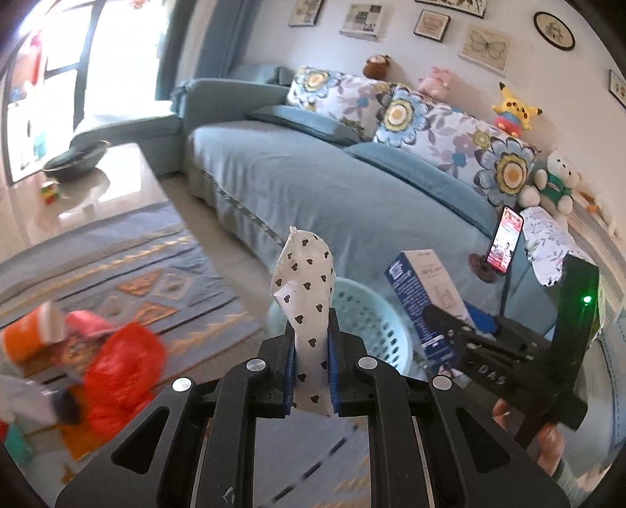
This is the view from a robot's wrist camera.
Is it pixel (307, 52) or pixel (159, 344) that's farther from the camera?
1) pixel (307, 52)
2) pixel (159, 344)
1)
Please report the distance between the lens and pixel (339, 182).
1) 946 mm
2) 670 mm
2)
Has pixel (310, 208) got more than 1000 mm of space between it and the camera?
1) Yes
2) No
2)
